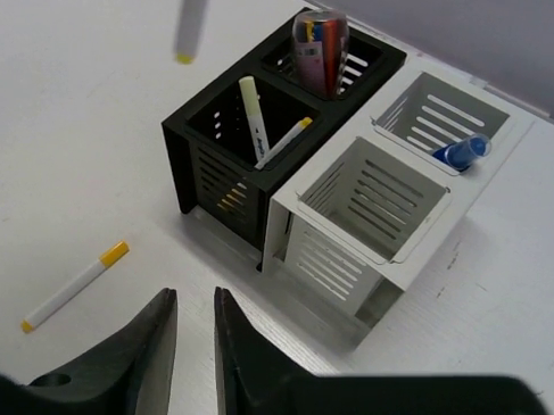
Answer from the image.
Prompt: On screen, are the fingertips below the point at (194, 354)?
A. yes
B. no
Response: B.

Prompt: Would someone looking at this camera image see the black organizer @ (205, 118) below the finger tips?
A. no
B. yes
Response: A.

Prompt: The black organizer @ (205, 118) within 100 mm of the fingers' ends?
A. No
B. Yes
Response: A.

